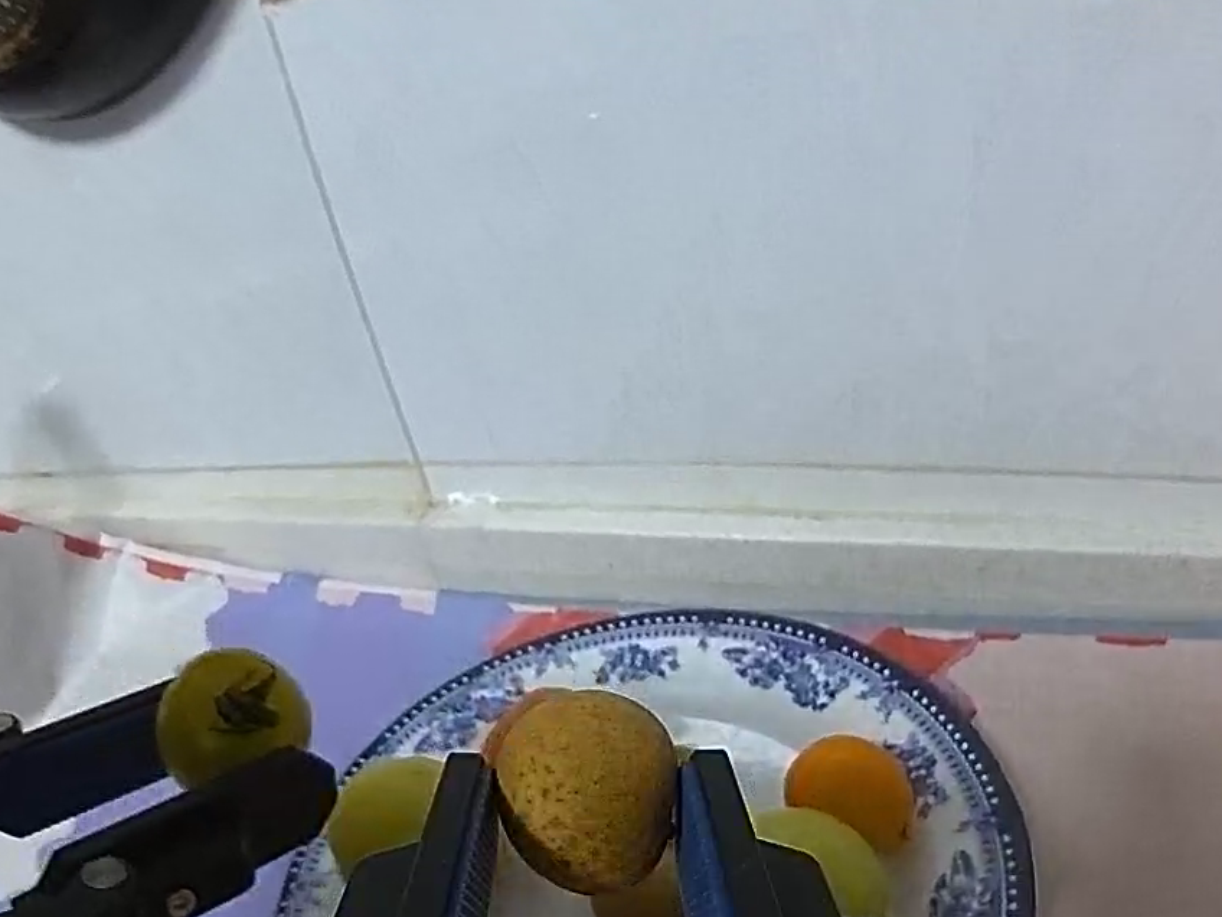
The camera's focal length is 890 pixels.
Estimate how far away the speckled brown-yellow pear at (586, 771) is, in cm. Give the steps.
True size ≈ 2.6 cm
Opposite edges: (575, 691), (603, 891)
Apparent size = sqrt((603 - 575)^2 + (891 - 691)^2) = 202 px
Depth = focal length * true size / apparent size = 890 * 2.6 / 202 = 11.5 cm
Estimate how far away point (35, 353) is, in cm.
39.2
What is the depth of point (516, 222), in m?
0.268
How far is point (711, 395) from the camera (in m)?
0.286
